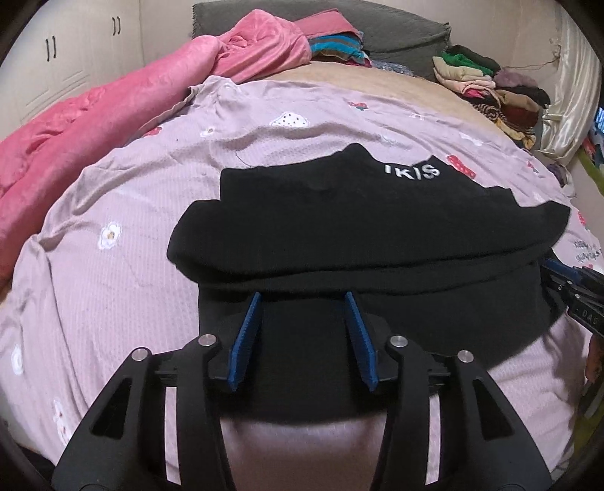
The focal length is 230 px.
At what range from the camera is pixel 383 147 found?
30.6 cm

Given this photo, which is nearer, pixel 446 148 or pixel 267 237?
pixel 267 237

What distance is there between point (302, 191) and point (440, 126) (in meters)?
0.47

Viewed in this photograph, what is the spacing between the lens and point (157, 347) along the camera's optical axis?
0.12 metres

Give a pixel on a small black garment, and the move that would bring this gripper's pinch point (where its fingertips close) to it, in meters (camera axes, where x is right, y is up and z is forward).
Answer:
(359, 234), offset (0.043, 0.039, 0.039)

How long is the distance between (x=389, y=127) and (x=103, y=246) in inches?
18.65

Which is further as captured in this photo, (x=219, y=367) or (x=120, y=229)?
(x=120, y=229)

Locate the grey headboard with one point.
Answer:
[396,27]

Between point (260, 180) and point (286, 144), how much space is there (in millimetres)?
100

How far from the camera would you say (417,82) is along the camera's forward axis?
106.4cm

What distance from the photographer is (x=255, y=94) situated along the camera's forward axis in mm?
478

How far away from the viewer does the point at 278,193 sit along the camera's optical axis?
19.5 centimetres

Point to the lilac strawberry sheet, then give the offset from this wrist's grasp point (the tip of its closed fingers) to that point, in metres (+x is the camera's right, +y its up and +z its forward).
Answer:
(113, 211), offset (-0.221, 0.069, 0.074)

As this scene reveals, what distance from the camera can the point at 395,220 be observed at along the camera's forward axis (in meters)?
0.18

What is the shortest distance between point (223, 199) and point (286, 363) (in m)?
0.14

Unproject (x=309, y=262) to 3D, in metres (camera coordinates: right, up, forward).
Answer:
(0.005, -0.014, 0.151)

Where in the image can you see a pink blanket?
[76, 125]

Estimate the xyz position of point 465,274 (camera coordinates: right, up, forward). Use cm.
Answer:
(13.7, -2.8, 15.8)

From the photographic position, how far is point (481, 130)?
0.48m

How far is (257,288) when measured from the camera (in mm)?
137

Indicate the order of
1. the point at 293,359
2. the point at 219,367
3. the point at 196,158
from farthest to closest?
1. the point at 196,158
2. the point at 293,359
3. the point at 219,367
